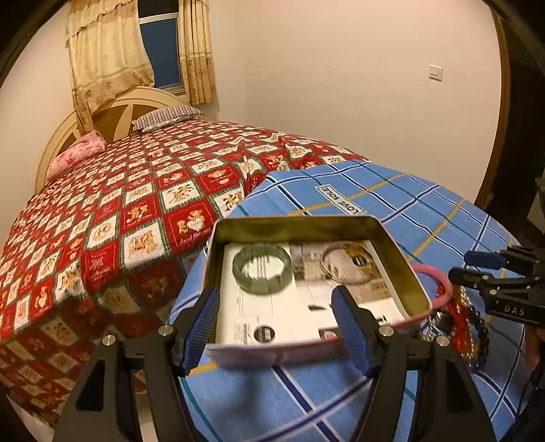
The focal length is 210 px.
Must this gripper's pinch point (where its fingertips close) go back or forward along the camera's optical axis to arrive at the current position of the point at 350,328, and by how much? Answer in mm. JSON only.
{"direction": "back", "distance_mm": 46}

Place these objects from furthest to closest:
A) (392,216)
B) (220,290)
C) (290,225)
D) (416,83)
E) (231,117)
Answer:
1. (231,117)
2. (416,83)
3. (392,216)
4. (290,225)
5. (220,290)

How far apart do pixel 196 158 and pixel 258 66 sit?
1.89 meters

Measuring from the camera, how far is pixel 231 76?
1.84 meters

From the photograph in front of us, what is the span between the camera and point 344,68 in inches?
43.01

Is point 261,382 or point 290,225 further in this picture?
point 290,225

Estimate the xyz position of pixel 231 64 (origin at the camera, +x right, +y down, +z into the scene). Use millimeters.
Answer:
(-481, -1927, 1748)

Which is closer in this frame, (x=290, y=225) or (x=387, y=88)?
(x=290, y=225)

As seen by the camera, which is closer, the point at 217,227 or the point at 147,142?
the point at 217,227

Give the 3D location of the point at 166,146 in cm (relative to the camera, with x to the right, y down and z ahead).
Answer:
(-51.3, -42.1, 83.7)

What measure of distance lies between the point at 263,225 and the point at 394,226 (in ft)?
0.69

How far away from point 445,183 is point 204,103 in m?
2.22

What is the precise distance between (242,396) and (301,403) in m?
0.05

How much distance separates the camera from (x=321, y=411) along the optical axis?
0.378 feet

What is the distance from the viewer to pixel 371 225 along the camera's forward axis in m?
0.25

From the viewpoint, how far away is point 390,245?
21.2 cm

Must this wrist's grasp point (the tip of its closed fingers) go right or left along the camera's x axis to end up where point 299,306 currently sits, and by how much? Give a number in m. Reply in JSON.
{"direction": "right", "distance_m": 0.025}

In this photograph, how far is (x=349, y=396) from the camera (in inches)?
4.86

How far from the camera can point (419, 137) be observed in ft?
3.20

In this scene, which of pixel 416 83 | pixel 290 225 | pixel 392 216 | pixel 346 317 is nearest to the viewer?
pixel 346 317

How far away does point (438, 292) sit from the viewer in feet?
0.63

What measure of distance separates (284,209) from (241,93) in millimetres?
2399

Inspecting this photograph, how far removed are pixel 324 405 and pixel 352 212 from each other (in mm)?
278

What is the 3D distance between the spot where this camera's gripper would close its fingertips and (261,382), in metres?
0.09

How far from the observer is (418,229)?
286 mm

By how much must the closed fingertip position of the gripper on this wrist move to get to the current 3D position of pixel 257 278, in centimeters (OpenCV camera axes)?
(-1.6, 1.0, 7.5)

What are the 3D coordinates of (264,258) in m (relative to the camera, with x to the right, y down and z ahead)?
(-0.012, 0.028, 0.245)
